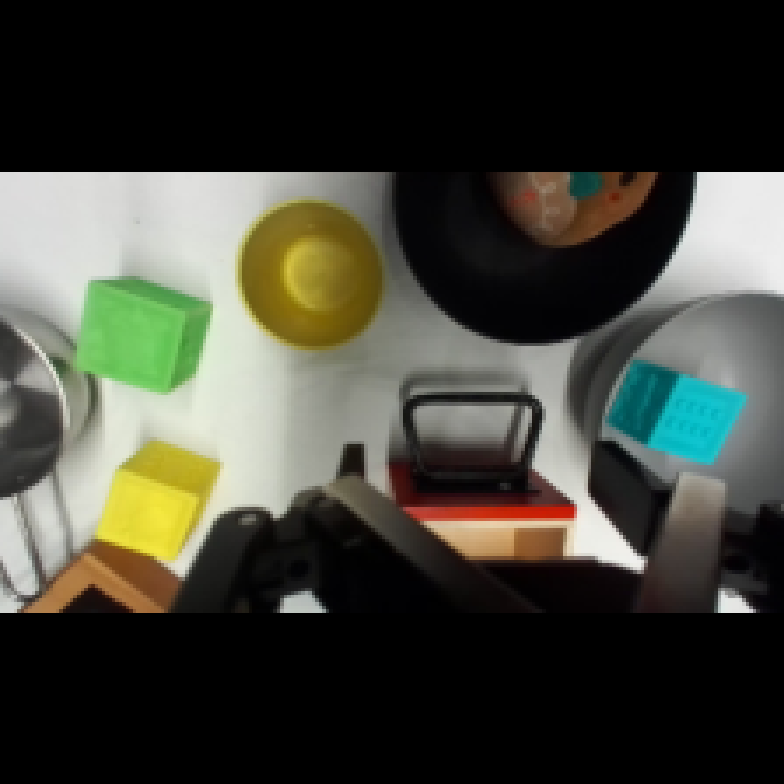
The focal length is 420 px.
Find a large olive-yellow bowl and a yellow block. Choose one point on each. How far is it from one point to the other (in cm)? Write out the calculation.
Large olive-yellow bowl: pixel (309, 274), depth ≈ 30.5 cm
Yellow block: pixel (155, 498), depth ≈ 29.0 cm
Gap in the image plane ≈ 18.9 cm
Depth gap = 30.5 - 29.0 = 1.5 cm
Total distance = √(gap in the image plane² + depth gap²) = √(18.9² + 1.5²) = 19.0 cm
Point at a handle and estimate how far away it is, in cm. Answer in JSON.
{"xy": [19, 502], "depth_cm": 30.1}
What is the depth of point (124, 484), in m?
0.285
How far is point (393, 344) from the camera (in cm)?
32.8
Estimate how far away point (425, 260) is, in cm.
27.7
